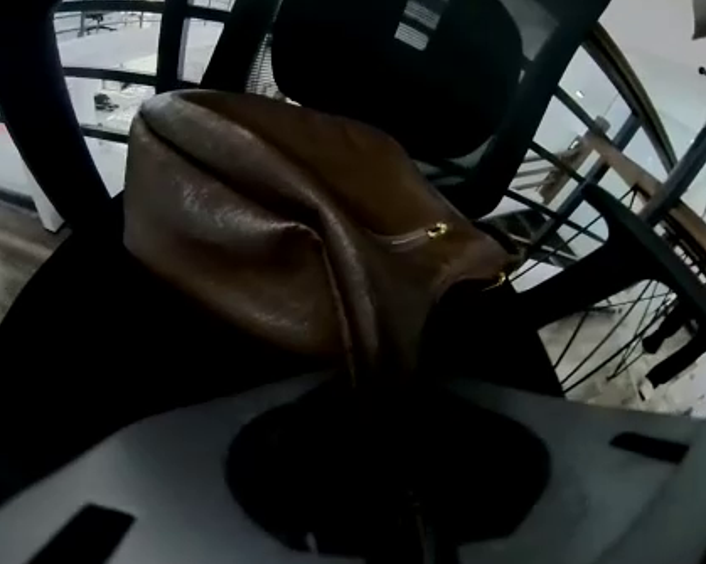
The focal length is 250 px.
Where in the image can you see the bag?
[285, 224]

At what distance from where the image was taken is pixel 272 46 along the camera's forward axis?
214mm

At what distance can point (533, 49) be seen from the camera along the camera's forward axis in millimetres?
205

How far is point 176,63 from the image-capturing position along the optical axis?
0.384m

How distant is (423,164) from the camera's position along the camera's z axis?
1.062 ft

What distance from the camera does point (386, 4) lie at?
0.608ft

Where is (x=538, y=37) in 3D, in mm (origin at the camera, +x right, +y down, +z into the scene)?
(251, -324, 193)

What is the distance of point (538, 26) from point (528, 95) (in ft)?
0.351

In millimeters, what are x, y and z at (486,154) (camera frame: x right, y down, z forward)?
(190, -179, 303)

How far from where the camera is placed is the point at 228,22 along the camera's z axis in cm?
17.9

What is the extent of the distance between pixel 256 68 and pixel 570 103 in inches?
33.89

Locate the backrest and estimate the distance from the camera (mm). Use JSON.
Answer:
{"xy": [406, 26], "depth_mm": 202}

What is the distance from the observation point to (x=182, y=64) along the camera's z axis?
1.296ft

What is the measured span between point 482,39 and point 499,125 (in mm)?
120

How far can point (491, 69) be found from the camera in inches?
9.02
